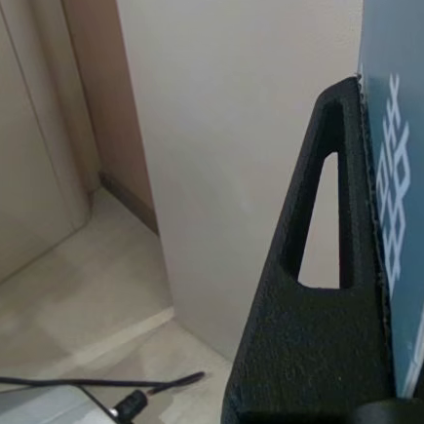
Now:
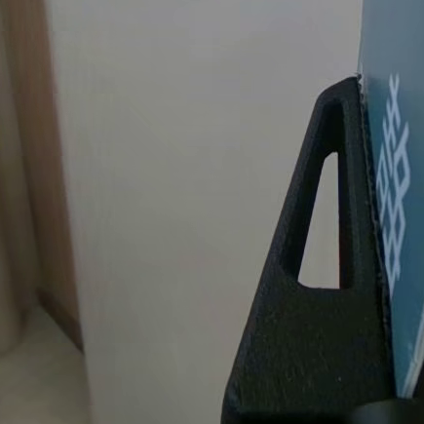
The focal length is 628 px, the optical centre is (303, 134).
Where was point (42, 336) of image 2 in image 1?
[109, 214]
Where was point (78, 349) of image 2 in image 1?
[150, 230]
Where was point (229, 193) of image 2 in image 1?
[280, 22]
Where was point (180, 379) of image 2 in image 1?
[245, 216]
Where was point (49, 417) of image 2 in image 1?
[126, 280]
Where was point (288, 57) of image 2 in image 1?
out of view
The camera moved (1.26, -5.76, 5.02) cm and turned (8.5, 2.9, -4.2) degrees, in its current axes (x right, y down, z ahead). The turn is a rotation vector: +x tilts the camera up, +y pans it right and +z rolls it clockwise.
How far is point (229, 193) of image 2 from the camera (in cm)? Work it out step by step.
In image 1: (280, 22)
Lens distortion: small
Without the rotation = (280, 22) rotated by (-8.5, -2.9, 4.2) degrees = (253, 114)
Disparity in y = 114 - 193 = -79 px
Pixels from centre = 114 - 134 = -20 px
Depth = (focal length · move down - pixels from centre · move ahead) / disparity = (628 · (-5.76) - (-20) · 5.02) / (-79) = (-3617.28 - (-100.4)) / (-79) = -3516.88 / (-79) = 44.5 cm
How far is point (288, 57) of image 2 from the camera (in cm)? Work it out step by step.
In image 1: out of view, so can't triangulate
Depth ≈ 35.1 cm
